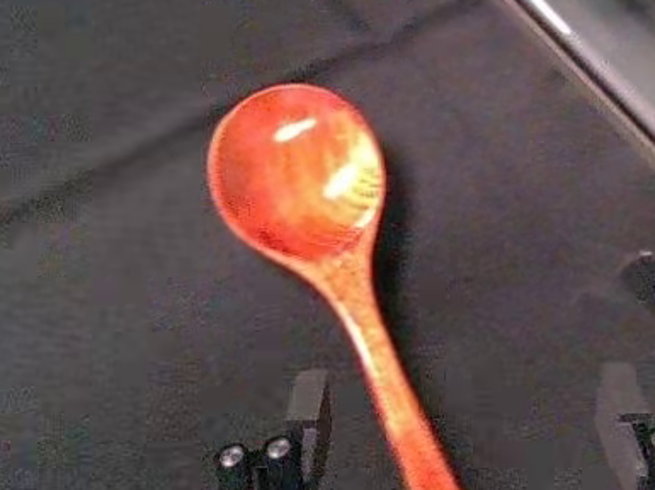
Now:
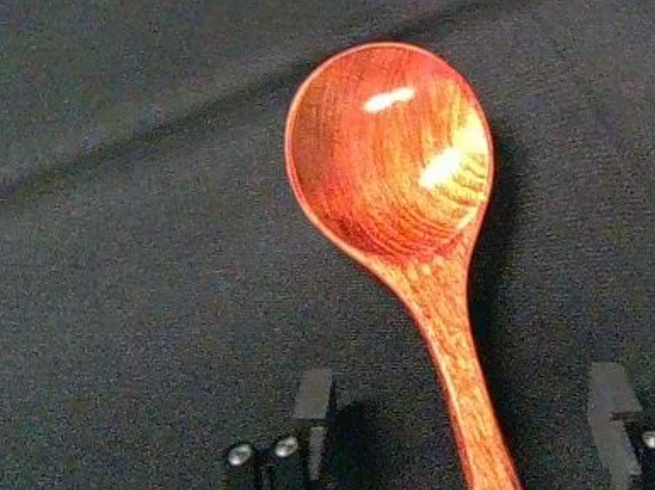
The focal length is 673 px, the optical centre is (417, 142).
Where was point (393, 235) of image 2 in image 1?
[307, 239]
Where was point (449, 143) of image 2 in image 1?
[347, 161]
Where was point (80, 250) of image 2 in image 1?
[33, 280]
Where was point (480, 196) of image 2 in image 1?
[376, 201]
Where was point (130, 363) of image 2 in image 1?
[88, 368]
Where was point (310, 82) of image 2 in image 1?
[227, 121]
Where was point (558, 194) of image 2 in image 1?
[439, 195]
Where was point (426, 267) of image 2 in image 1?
[336, 261]
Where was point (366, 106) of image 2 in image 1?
[276, 137]
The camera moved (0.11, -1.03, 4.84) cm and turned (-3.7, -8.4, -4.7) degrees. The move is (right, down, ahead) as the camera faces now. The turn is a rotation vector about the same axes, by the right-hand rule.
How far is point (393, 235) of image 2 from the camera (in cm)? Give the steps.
Match in image 1: (307, 239)
Lens distortion: small
Corrected for the turn = (307, 239) rotated by (3.7, 8.4, 4.7) degrees = (401, 189)
Disparity in y = 189 - 235 = -46 px
Pixels from centre = 189 - 142 = 47 px
Depth = (focal length × move down - pixels from centre × move ahead) / disparity = (673 × (-1.03) - 47 × 4.84) / (-46) = (-693.19 - 227.48) / (-46) = -920.67 / (-46) = 20.0 cm
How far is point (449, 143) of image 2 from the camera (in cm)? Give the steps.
Match in image 1: (347, 161)
Lens distortion: small
Corrected for the turn = (347, 161) rotated by (3.7, 8.4, 4.7) degrees = (446, 116)
Disparity in y = 116 - 143 = -27 px
Pixels from centre = 116 - 142 = -26 px
Depth = (focal length × move down - pixels from centre × move ahead) / disparity = (673 × (-1.03) - (-26) × 4.84) / (-27) = (-693.19 - (-125.84)) / (-27) = -567.35 / (-27) = 21.0 cm
